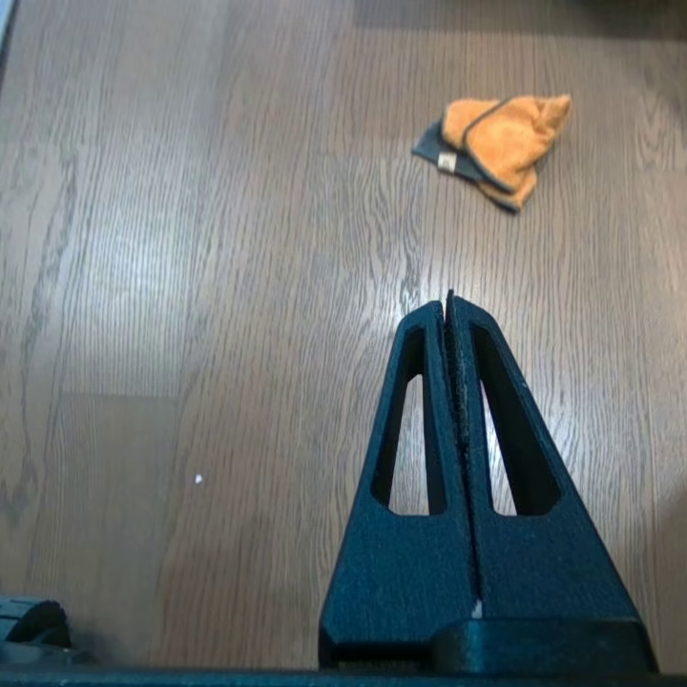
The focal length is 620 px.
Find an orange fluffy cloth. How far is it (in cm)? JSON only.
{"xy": [489, 139], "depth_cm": 70.0}
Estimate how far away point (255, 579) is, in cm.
61.4
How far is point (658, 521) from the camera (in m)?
0.633
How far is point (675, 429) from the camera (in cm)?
65.9
